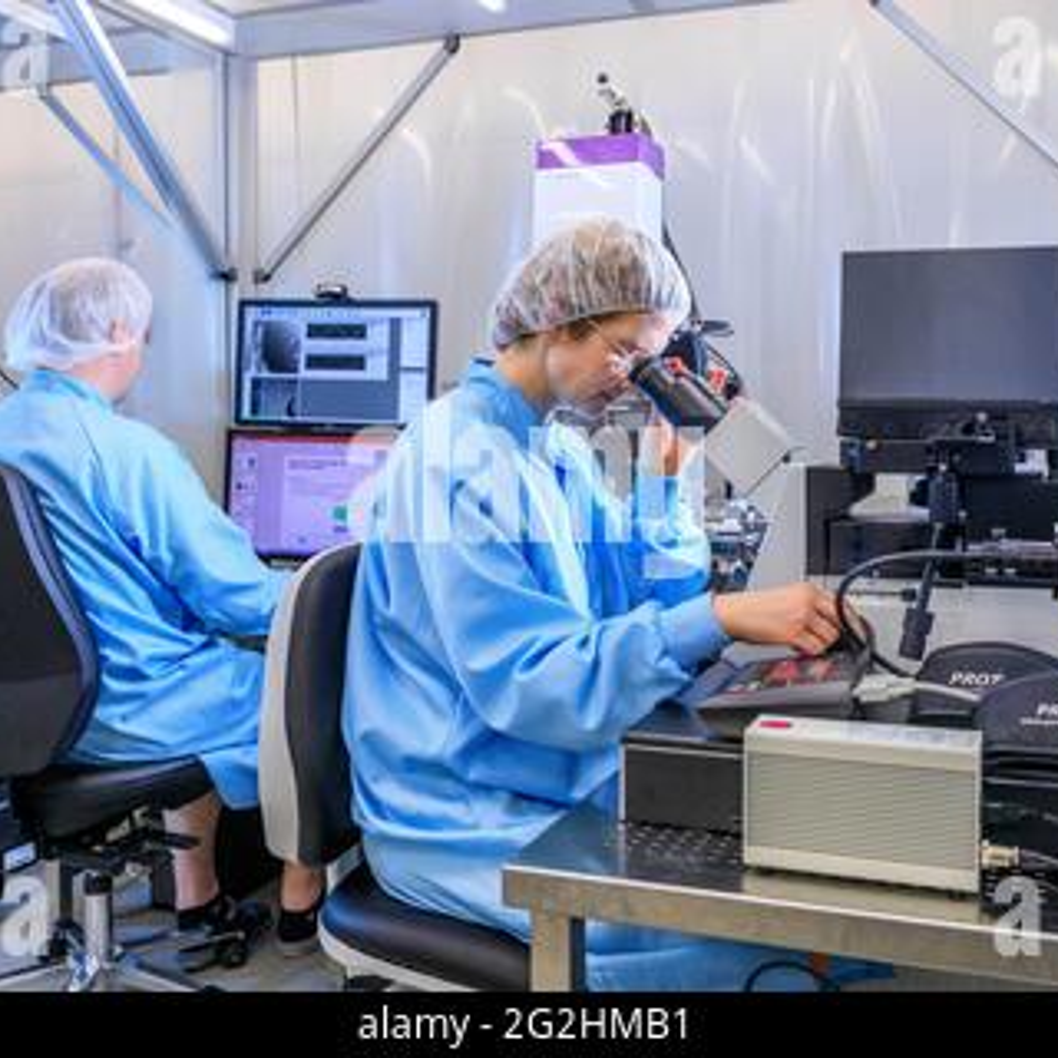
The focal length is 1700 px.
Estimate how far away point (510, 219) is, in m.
4.484
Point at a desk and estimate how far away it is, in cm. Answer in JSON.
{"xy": [791, 910], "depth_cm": 172.3}
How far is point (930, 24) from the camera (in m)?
4.037
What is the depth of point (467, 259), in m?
4.549
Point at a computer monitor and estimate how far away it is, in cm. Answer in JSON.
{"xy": [953, 345], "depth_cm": 237.9}
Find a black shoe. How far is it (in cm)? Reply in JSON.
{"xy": [223, 934], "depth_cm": 360.3}
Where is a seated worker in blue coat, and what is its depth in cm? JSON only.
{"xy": [537, 606], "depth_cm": 220.8}
